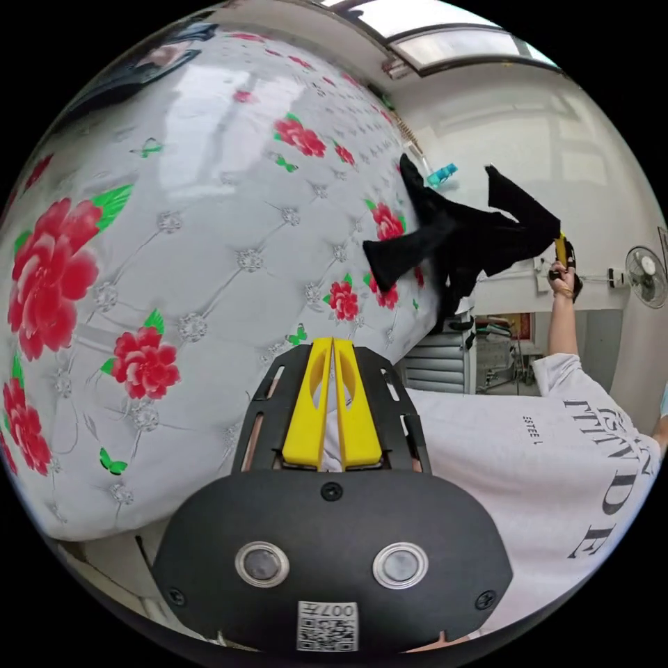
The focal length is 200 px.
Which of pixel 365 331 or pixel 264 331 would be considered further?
pixel 365 331

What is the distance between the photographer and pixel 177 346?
167 mm

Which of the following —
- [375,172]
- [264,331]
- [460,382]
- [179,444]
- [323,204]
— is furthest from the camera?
[460,382]

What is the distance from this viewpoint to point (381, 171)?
0.518 meters

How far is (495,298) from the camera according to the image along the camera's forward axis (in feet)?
3.423

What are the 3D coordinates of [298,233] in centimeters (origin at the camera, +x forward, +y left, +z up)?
(28.3, 6.1, 16.8)

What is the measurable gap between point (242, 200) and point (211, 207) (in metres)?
0.048

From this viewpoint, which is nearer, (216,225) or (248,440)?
(248,440)

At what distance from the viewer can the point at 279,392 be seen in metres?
0.083

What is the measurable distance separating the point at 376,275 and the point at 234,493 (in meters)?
0.445

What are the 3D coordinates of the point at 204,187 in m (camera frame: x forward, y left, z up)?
(0.174, 0.173, 0.198)

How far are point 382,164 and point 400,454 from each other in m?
0.835

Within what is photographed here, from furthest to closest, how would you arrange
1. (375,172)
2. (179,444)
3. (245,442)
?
(375,172), (179,444), (245,442)

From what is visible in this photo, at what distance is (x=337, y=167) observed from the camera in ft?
1.185

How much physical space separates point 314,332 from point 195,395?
0.188 metres

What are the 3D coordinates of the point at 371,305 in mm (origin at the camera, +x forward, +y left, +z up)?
(406, -74, 70)

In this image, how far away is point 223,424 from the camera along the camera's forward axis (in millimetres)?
194

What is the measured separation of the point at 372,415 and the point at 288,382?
4.0 cm

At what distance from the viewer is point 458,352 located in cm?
123.4

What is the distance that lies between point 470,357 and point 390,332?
1.128m

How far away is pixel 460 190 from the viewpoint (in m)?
0.923

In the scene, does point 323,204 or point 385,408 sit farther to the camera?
point 323,204

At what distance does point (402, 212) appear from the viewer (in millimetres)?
575
